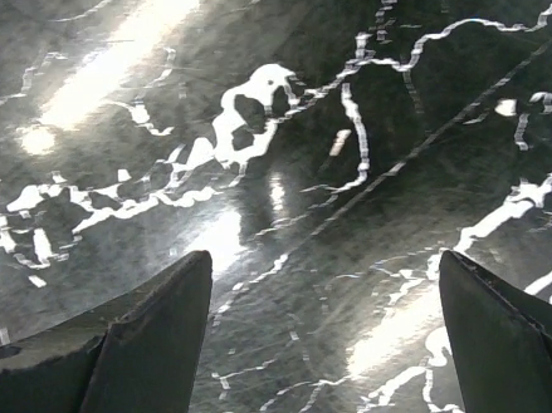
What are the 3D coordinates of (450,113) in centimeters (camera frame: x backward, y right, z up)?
(-18.2, 6.7, 3.6)

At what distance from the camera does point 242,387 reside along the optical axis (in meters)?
0.223

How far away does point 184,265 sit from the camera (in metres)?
0.136

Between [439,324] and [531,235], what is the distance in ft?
0.175

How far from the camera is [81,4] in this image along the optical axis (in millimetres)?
188

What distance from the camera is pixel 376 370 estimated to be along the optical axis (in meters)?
0.213

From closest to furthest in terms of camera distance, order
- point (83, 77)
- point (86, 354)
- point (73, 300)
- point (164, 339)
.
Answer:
point (86, 354) < point (164, 339) < point (83, 77) < point (73, 300)

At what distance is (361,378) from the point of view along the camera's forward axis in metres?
0.215

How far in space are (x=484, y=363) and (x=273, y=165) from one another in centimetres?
11.4

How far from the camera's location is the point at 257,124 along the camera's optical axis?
0.629 feet

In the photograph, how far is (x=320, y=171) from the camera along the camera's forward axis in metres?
0.194

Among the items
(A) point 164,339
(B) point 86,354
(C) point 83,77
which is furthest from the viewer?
(C) point 83,77

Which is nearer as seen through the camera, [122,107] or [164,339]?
[164,339]

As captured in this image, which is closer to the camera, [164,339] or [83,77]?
[164,339]

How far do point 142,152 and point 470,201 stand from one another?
13.2 cm

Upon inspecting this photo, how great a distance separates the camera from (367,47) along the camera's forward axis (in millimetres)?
179

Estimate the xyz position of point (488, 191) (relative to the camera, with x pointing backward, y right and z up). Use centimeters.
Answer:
(-18.8, 8.4, 0.6)

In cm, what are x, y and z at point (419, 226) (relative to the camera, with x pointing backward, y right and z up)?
(-19.5, 5.8, -0.8)

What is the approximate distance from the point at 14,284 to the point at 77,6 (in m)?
0.118

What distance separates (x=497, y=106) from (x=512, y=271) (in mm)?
69

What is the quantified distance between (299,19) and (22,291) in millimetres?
163

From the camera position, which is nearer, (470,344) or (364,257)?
(470,344)

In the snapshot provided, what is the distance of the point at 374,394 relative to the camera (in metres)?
0.217
